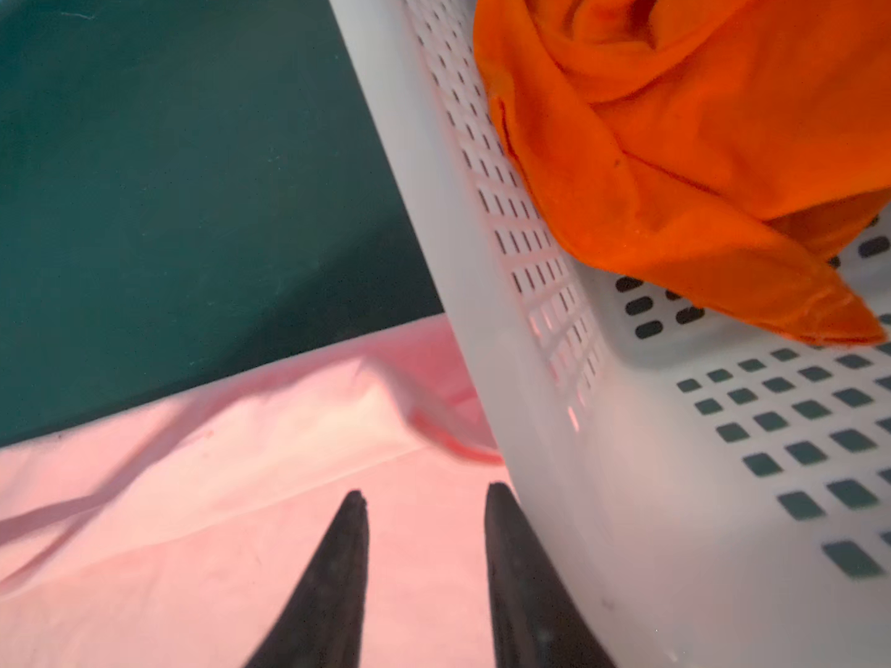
- Which half of the photo, left or right, would you crop off to keep the part of the orange t-shirt near column 722, row 93?
- Left
- Which side of centre would the orange t-shirt near column 722, row 93 appear on in a copy of this photo wrongly mirrored left-to-right twice, right or left?
- Right
